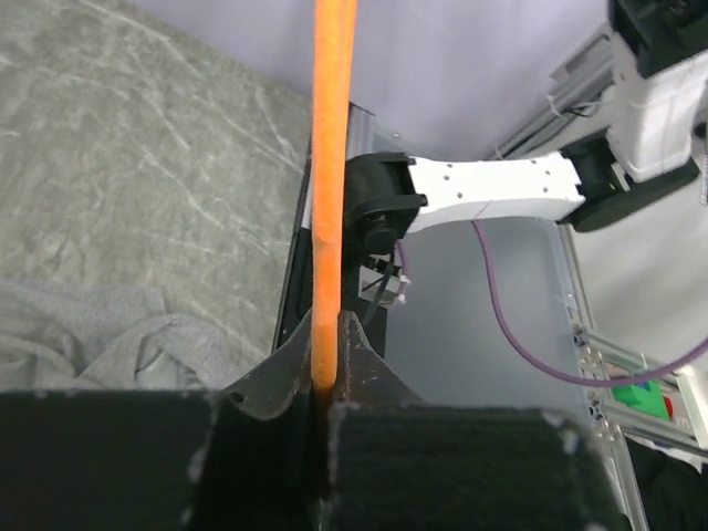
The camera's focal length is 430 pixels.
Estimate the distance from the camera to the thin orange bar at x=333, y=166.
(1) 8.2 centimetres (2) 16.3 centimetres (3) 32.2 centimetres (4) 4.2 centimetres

1

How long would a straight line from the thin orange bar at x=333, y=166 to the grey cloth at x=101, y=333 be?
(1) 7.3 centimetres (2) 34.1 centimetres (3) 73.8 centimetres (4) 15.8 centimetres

2

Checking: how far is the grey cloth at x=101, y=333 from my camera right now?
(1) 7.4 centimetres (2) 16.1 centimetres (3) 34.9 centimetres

3

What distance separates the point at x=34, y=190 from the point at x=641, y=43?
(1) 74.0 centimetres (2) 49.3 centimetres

2

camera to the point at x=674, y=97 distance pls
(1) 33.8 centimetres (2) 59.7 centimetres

1

